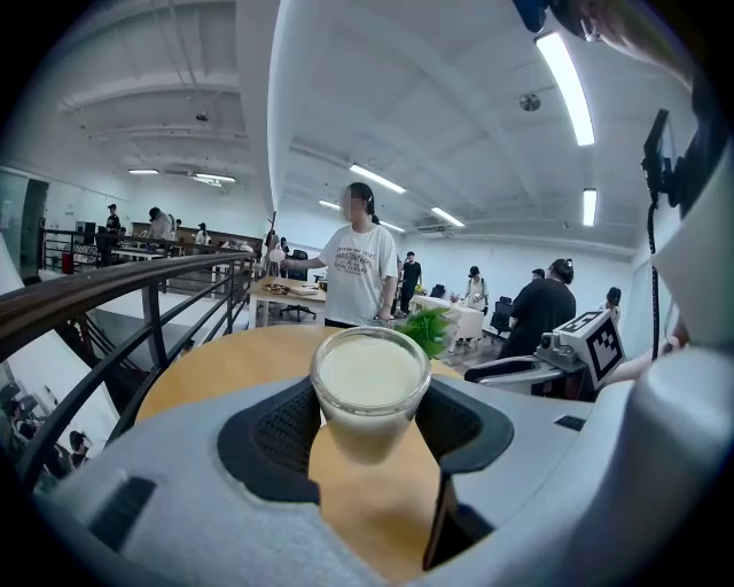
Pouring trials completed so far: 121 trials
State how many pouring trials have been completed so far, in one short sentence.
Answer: 121 pouring trials have been completed so far.
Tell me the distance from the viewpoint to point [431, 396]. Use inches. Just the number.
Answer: 2.9
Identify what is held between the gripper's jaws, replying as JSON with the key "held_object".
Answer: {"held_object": "glass cup containing a creamy white substance"}
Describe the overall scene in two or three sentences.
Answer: This is a wide fisheye view of a large, bright indoor workspace with a white ceiling and long strip lights. Several people stand around tables in the background, and a person in a white printed T-shirt stands near the middle. In the foreground, a gripper is at a round wooden table with a clear glass container between its jaws.
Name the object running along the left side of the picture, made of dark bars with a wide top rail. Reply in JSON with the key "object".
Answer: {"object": "railing"}
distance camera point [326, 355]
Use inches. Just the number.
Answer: 3.2
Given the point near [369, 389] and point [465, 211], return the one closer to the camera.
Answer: point near [369, 389]
